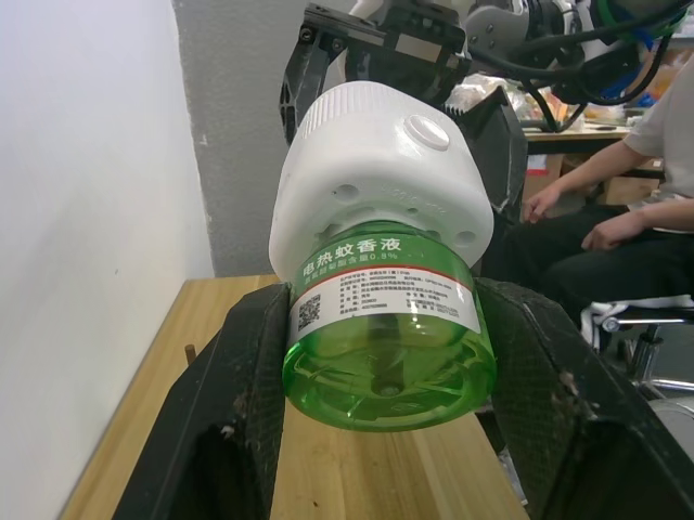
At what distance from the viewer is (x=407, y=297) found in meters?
0.071

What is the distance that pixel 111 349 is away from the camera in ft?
1.137

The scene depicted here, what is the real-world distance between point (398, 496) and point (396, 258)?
25.6cm

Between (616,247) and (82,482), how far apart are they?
3.367 feet

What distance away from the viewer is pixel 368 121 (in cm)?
9.4

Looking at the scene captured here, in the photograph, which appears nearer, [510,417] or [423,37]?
[510,417]

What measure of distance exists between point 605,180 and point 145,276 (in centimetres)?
102.6

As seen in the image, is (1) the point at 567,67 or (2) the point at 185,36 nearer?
(1) the point at 567,67

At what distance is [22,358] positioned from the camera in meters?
0.243

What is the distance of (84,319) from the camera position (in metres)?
0.310

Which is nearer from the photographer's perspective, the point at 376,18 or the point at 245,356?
the point at 245,356

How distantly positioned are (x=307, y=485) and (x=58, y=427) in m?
0.164

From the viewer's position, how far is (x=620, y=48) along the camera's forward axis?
26.2 centimetres

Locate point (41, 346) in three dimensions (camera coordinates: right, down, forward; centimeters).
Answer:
(-18.7, 5.3, 26.1)

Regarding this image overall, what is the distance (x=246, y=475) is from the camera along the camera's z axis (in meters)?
0.061

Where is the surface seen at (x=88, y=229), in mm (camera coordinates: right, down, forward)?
(-198, -24, 327)

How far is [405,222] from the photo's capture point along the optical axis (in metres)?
0.091
